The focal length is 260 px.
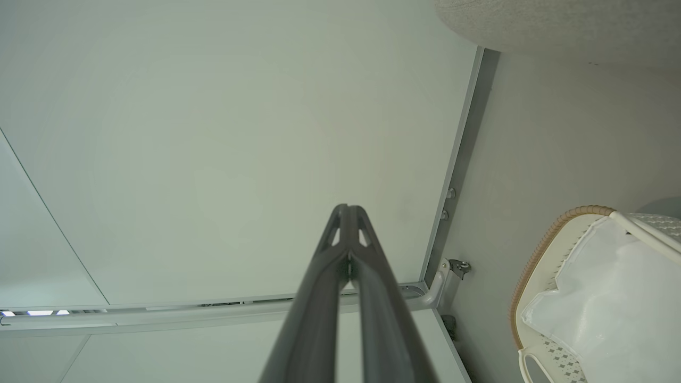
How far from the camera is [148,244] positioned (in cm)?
81.7

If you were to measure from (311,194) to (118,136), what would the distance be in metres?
0.51

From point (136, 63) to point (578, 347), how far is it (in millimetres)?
1036

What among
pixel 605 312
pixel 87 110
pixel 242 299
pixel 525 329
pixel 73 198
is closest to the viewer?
pixel 605 312

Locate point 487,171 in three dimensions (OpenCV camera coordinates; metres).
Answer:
(0.431, -0.114, 0.767)

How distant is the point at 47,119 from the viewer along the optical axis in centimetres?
58.4

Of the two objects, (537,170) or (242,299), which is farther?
(242,299)

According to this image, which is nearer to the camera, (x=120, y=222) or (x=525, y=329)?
(x=525, y=329)

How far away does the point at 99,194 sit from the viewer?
70.5 cm

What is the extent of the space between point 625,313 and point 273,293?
96.8 cm

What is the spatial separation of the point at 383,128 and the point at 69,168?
83.7 centimetres

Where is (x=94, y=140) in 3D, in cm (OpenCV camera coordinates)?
(-60.7, -17.2, 62.8)

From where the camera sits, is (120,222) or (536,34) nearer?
(536,34)

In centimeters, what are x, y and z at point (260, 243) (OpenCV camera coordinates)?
(-26.8, 11.2, 88.1)

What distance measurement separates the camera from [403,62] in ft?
2.12

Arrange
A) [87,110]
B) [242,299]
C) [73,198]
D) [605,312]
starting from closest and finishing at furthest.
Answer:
1. [605,312]
2. [87,110]
3. [73,198]
4. [242,299]

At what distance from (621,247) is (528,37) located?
348 millimetres

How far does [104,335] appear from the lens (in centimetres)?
84.8

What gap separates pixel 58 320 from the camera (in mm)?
853

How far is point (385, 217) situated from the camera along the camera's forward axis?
0.91 metres

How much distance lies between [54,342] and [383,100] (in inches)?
50.62

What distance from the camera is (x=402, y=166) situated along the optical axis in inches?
31.65

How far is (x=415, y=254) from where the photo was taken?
3.387 feet
